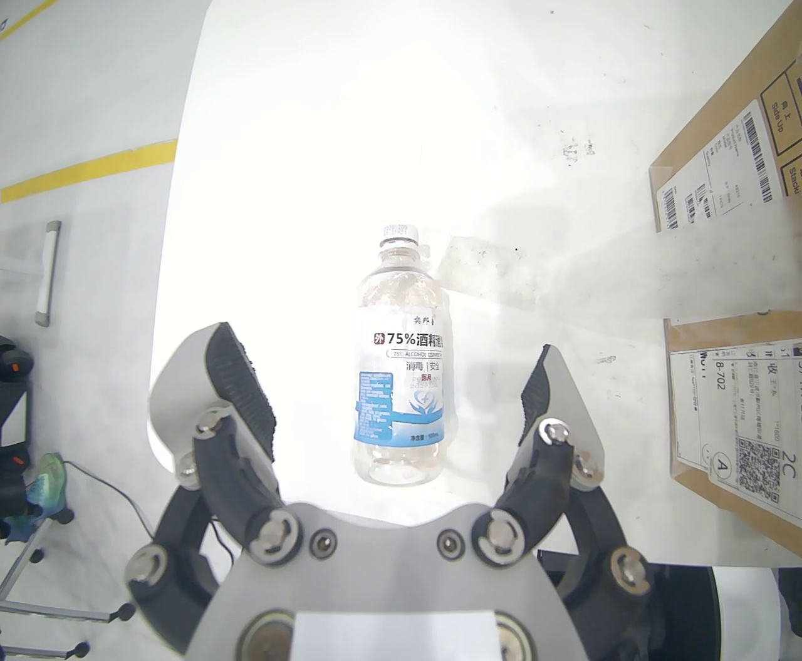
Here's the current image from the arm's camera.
the bottle at (399,430) width, estimated	57 millimeters
est. length of the bottle at (399,430)	177 millimeters
